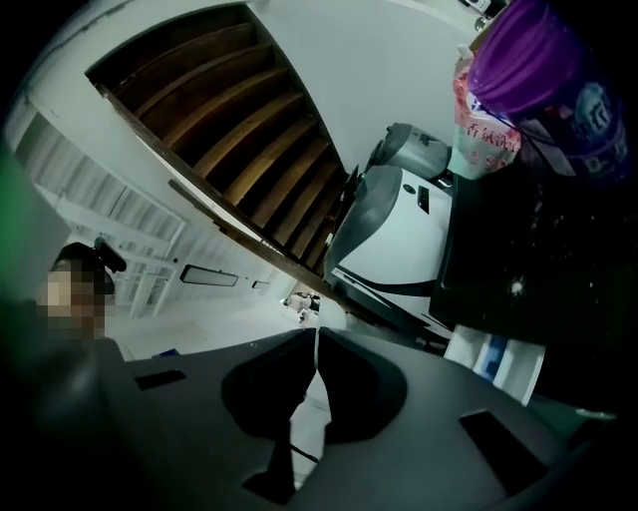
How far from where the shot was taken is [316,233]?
173.3 cm

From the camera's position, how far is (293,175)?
4.151 feet

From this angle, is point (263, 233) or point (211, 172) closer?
point (211, 172)

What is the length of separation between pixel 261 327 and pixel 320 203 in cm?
259.2

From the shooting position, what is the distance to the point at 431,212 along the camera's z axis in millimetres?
435

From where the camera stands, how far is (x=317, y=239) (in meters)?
1.844

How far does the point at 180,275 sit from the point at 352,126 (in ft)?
7.600

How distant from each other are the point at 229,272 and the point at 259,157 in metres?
2.462

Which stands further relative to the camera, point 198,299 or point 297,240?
point 198,299

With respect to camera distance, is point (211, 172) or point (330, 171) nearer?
point (211, 172)

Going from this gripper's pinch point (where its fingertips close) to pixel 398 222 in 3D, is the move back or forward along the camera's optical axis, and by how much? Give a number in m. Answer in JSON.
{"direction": "forward", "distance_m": 0.314}

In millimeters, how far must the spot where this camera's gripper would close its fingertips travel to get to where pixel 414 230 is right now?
455

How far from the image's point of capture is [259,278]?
4433 mm

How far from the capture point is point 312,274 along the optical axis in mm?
1579

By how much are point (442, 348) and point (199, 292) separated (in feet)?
10.532

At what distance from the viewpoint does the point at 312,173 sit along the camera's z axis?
145.5 cm

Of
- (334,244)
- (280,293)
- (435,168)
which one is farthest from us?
(280,293)

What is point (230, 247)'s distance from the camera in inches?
95.39

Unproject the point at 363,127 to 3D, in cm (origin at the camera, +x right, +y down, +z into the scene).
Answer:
(42.2, -116.5, 109.3)

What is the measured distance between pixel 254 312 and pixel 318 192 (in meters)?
3.059

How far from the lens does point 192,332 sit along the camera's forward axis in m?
1.341

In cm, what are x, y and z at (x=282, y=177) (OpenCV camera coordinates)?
(-31.0, -70.2, 124.8)

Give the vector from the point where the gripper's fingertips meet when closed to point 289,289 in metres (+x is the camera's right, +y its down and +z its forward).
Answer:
(-0.903, 1.102, 4.756)

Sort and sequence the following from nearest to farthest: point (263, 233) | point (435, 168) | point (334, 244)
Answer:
1. point (334, 244)
2. point (435, 168)
3. point (263, 233)

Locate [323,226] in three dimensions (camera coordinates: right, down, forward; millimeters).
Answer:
(79, -357, 1822)

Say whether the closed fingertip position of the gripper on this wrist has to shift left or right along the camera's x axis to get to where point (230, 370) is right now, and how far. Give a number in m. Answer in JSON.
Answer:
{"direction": "left", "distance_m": 0.027}

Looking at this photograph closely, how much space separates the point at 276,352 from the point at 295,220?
1.421 meters
